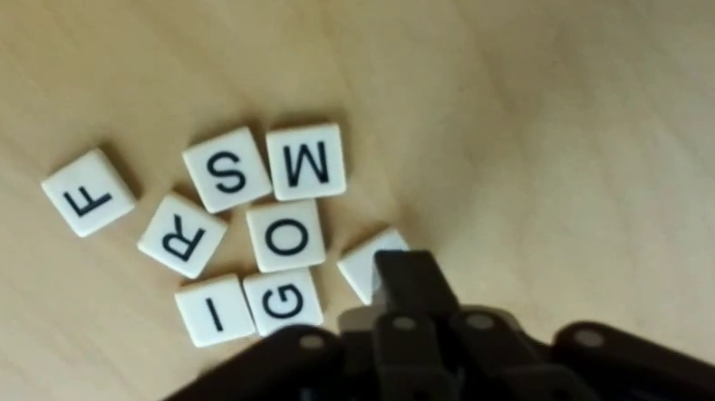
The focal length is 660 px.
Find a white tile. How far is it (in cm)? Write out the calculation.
Location: (88, 192)
Endpoints: (68, 164), (109, 223)
Span in the image = √((109 − 68)² + (223 − 164)²) = 72 px
Real span ≈ 1.8 cm
Depth = focal length × real span ÷ span in the image = 660 × 1.8 ÷ 72 = 16.5 cm
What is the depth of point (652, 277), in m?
0.180
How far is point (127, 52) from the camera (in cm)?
16.5
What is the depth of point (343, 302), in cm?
18.7
